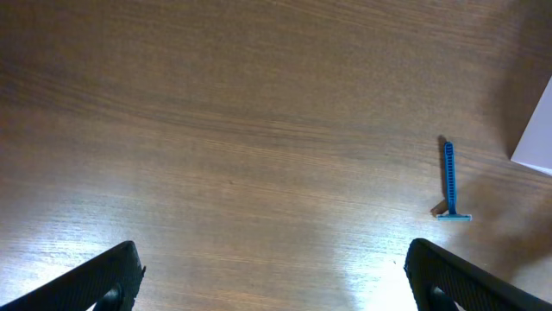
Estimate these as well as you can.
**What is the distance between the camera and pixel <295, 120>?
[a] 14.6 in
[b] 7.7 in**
[a] 14.6 in

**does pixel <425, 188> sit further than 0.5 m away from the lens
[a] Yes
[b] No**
[b] No

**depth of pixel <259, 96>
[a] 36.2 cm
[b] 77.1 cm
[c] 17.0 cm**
[a] 36.2 cm

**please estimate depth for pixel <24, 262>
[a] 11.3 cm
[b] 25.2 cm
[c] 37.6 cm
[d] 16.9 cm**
[c] 37.6 cm

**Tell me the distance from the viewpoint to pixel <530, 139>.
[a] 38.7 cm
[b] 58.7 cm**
[a] 38.7 cm

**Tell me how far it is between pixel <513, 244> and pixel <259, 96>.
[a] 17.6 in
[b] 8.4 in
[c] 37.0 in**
[a] 17.6 in

